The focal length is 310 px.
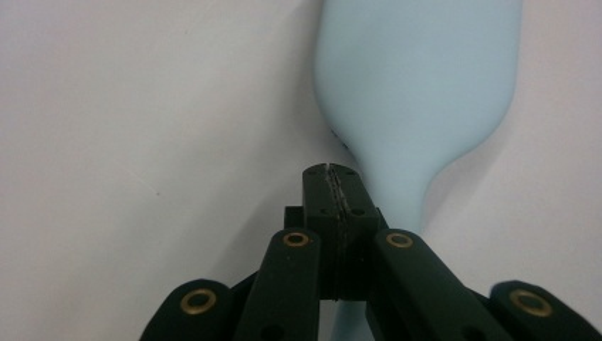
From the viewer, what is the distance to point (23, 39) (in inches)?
7.01

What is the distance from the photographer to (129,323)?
5.06 inches

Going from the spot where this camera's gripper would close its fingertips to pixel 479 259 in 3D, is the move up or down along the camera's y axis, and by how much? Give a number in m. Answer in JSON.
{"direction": "down", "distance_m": 0.028}

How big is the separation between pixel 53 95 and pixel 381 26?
0.17 metres

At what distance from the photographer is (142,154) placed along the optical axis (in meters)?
0.15

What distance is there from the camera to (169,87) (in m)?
0.16

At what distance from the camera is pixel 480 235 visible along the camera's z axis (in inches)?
4.93

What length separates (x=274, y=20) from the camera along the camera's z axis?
0.16 meters

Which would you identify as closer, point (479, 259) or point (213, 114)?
point (479, 259)

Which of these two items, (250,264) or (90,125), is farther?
(90,125)

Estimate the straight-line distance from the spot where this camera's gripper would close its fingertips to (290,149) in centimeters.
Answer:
3.7

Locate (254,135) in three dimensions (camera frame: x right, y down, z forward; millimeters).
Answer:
(-22, -17, 147)

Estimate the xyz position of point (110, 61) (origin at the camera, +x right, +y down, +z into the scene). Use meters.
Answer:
(-0.104, -0.059, 0.167)

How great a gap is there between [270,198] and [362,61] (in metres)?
0.07

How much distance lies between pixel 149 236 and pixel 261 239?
0.169 feet

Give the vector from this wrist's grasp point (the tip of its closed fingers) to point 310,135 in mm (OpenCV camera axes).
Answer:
(-5, -24, 31)

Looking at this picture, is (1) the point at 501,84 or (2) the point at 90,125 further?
(2) the point at 90,125

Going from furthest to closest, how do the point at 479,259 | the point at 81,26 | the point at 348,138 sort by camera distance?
1. the point at 81,26
2. the point at 479,259
3. the point at 348,138

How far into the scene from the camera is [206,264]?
0.434ft

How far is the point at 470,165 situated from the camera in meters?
0.13

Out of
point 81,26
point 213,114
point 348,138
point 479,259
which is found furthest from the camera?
point 81,26

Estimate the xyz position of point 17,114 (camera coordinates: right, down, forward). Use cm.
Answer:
(-15.2, -3.0, 16.4)

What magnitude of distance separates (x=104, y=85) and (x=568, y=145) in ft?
0.74

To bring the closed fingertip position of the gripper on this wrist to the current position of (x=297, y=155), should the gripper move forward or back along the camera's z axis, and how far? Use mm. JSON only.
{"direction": "forward", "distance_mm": 28}

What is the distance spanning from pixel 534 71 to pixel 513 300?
0.13 m

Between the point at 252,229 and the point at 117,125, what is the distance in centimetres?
8.9

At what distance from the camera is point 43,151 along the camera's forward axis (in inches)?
6.13
